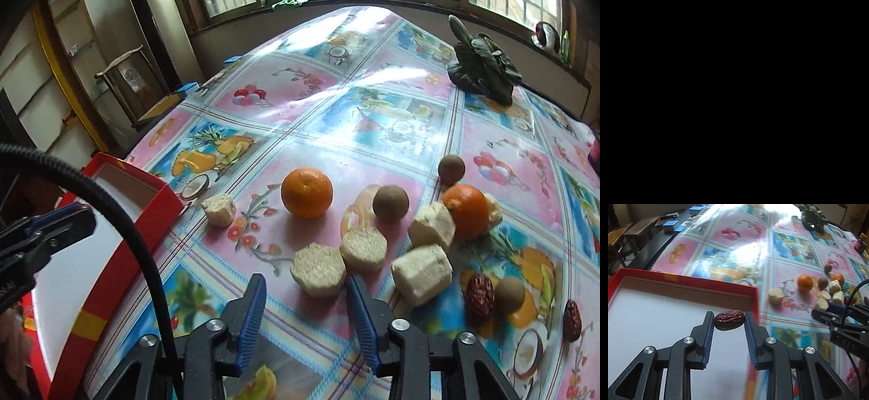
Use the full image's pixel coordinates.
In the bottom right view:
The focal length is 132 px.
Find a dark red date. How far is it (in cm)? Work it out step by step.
Position in the image: (728, 320)
Endpoints: (727, 310), (730, 330)
Size in the image = sqrt((730 - 727)^2 + (330 - 310)^2) = 20 px
Real size: about 1.8 cm
Distance = focal length * real size / size in the image = 132 * 1.8 / 20 = 11.9 cm
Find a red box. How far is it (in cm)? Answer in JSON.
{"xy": [687, 281], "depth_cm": 19.7}
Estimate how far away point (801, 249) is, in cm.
30.9
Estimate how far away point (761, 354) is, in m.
0.071
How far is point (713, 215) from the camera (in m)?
0.322
